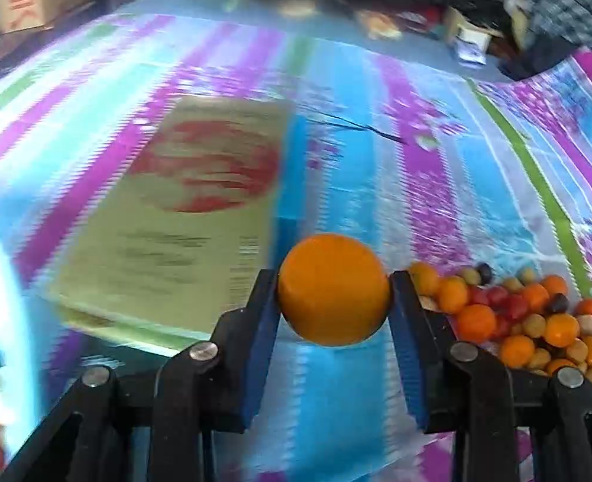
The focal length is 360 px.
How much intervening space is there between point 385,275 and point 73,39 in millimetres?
930

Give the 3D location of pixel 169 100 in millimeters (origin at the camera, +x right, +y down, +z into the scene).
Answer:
(-204, -214, 517)

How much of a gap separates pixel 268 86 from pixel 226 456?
567mm

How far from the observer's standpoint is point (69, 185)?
37.0 cm

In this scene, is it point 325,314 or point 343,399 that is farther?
point 343,399

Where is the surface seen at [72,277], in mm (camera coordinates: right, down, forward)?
(-128, 24, 179)

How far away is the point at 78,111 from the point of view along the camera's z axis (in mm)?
467

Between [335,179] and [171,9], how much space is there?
82.6 centimetres

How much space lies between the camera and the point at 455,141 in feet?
1.87

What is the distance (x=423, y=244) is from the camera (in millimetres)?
400

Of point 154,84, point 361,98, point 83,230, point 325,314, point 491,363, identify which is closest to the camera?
point 491,363

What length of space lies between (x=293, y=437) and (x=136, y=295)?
0.15m

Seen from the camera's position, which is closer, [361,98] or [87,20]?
[361,98]

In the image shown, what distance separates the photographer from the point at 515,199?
485mm

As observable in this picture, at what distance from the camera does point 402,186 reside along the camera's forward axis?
465mm

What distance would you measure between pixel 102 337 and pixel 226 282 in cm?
8.7

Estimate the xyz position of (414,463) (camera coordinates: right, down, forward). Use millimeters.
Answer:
(87, 177, 234)

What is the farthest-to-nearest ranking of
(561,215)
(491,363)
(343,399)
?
(561,215), (343,399), (491,363)

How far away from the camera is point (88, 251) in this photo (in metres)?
0.19

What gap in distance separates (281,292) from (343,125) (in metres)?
0.48

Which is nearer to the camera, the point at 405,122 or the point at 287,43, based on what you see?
the point at 405,122

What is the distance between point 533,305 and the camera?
32.6 centimetres

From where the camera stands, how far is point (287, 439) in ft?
0.79
